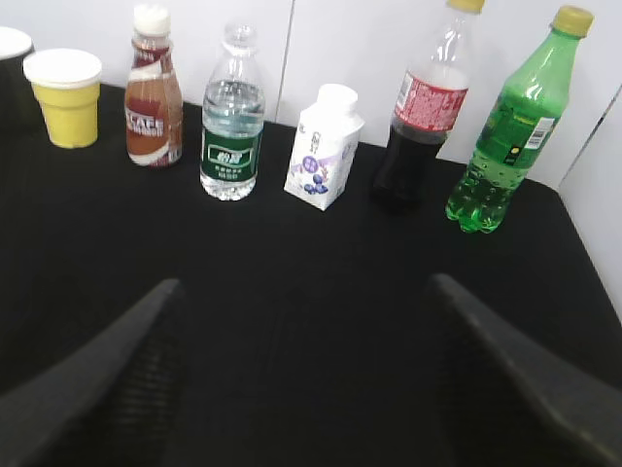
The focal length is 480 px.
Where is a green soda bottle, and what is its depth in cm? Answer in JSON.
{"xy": [505, 121], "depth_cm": 45.1}
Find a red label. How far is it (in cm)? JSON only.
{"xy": [417, 121], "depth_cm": 45.7}
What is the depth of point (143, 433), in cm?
8.6
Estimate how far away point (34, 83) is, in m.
0.460
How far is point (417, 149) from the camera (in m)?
0.474
